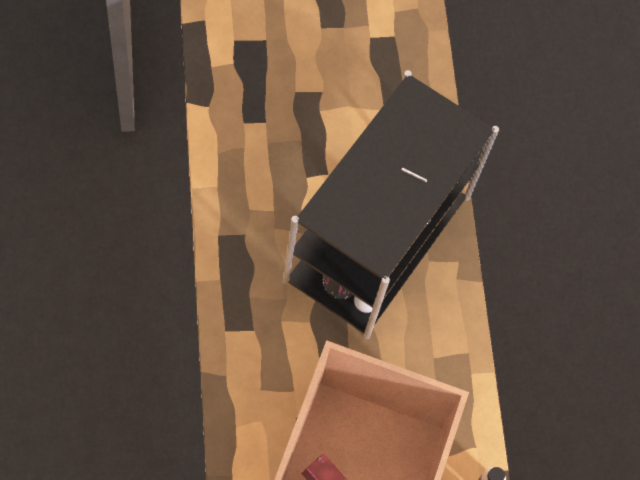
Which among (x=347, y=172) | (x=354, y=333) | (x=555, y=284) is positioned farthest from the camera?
(x=555, y=284)

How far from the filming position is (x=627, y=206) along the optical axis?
3.59 m

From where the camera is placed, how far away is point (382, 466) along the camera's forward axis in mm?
2570

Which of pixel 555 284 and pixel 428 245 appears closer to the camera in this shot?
pixel 428 245

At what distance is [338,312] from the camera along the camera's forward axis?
2671mm

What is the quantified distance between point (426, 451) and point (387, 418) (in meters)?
0.09

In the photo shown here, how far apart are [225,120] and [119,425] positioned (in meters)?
0.86

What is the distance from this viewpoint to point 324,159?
2.80 m

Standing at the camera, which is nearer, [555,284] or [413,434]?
[413,434]

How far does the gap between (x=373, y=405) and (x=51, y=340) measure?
103.6cm

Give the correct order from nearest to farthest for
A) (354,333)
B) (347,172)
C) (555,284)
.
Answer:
(347,172), (354,333), (555,284)

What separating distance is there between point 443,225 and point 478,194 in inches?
32.82

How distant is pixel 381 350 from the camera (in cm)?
265.8

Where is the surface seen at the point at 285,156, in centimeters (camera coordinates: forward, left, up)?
(279.8, 6.9, 16.6)

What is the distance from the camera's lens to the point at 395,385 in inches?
97.62

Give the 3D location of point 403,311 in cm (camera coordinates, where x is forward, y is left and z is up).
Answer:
(269.2, -16.0, -13.7)

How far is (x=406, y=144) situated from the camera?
2492mm

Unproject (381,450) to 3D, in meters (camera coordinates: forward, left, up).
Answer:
(2.581, -0.113, -0.386)

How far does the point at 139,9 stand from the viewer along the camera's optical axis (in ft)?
12.14

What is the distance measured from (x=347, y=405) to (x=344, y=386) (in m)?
0.05

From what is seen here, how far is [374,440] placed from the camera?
2.59 meters

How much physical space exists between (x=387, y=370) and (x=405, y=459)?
0.785 ft

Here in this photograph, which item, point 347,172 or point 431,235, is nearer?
point 347,172
